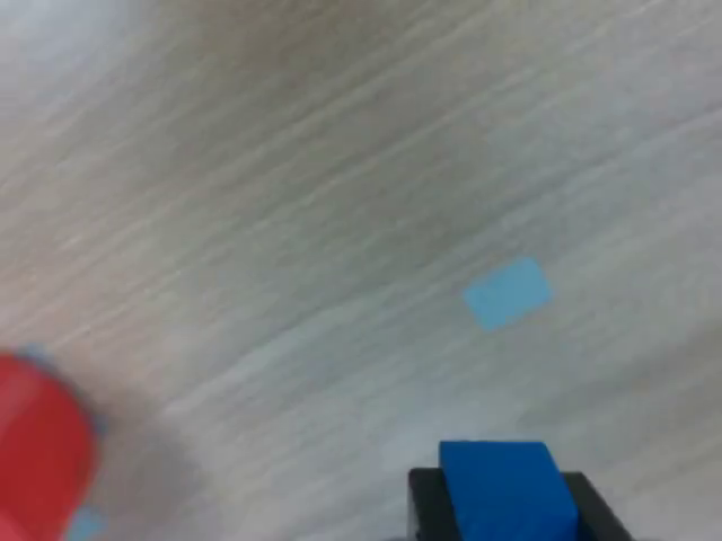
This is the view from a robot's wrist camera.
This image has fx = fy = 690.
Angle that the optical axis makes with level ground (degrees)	66
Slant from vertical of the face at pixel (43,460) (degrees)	7
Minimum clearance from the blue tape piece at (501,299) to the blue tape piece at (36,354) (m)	0.141
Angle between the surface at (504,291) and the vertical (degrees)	89
